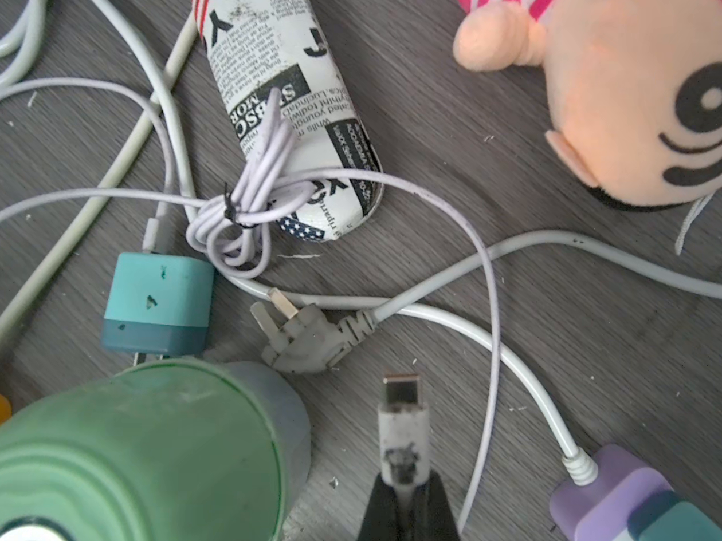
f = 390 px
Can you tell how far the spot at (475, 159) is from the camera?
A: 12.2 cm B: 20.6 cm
B

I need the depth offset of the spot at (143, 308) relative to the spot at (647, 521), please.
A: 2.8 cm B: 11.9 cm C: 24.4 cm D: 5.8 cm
D

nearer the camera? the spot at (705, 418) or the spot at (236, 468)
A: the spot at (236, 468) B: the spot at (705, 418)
A

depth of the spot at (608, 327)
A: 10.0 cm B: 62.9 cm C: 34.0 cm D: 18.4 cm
D

